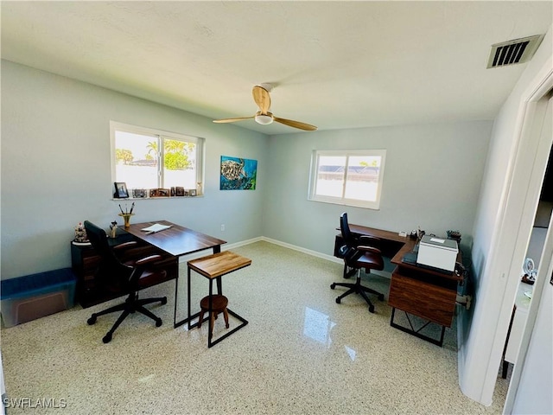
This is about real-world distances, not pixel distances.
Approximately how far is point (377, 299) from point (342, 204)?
5.53 ft

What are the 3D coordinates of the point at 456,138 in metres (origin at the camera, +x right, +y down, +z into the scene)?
(2.43, -0.93, 3.01)

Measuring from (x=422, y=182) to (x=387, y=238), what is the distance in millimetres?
974

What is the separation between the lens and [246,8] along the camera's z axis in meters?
1.20

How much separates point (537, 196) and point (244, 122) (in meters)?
3.56

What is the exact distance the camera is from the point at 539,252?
2.20 meters

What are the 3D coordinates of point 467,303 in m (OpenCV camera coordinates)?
(1.99, 1.00, 2.33)

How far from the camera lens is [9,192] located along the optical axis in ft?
7.08

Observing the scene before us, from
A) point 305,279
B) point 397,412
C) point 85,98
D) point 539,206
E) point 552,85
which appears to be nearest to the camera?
point 552,85

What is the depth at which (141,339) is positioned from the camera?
201 cm

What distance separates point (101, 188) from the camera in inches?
108

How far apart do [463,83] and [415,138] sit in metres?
1.49

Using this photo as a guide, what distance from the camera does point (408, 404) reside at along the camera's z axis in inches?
61.4

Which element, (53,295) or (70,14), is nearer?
(70,14)

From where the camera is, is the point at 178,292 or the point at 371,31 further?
the point at 178,292

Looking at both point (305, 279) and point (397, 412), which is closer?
point (397, 412)

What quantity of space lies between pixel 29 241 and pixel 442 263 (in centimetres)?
411

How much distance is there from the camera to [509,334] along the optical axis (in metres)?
1.72

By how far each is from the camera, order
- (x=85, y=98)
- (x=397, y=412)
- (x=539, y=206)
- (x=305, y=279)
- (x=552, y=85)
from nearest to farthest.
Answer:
(x=552, y=85) → (x=397, y=412) → (x=539, y=206) → (x=85, y=98) → (x=305, y=279)

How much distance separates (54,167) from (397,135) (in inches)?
175

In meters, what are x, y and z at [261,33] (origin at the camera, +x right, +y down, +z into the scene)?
(-0.10, -1.10, 1.41)

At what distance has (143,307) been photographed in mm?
2330

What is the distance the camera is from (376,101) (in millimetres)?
2465
